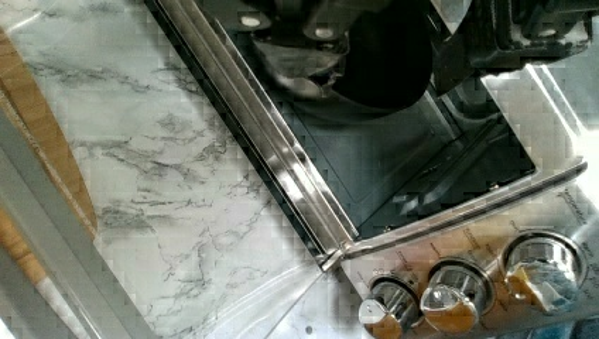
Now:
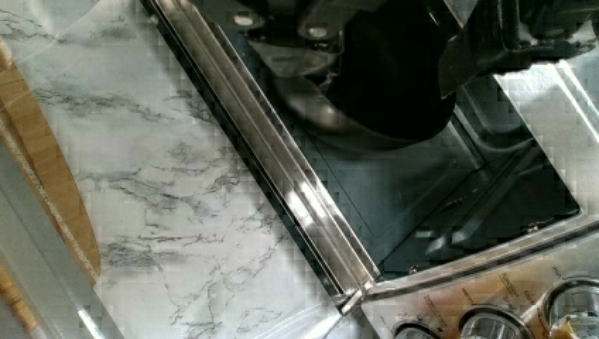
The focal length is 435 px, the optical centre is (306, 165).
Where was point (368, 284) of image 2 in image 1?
[347, 244]
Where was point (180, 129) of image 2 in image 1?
[168, 100]
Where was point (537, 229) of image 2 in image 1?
[498, 187]
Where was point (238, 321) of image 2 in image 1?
[226, 278]
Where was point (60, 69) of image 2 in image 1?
[51, 42]
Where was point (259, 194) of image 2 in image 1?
[246, 163]
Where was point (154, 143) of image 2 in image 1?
[144, 113]
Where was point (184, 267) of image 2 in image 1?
[175, 229]
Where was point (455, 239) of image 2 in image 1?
[426, 201]
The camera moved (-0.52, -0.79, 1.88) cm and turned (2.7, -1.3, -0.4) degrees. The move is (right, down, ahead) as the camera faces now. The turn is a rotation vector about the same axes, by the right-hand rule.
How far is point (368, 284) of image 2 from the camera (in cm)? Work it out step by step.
Same point in image 1: (347, 244)
Lens distortion: small
Corrected for the turn = (347, 244) rotated by (-2.7, 1.3, 0.4) degrees = (357, 266)
Disparity in y = 266 - 284 = -18 px
Pixels from centre = 266 - 165 = 101 px
Depth = (focal length × move down - pixels from centre × move ahead) / disparity = (435 × (-0.79) - 101 × 1.88) / (-18) = (-343.65 - 189.88) / (-18) = -533.53 / (-18) = 29.6 cm
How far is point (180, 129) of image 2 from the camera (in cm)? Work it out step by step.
Same point in image 1: (168, 100)
Lens distortion: small
Corrected for the turn = (168, 100) rotated by (-2.7, 1.3, 0.4) degrees = (180, 120)
Disparity in y = 120 - 129 = -9 px, too small to triangulate
Estimated depth ≈ 31.5 cm
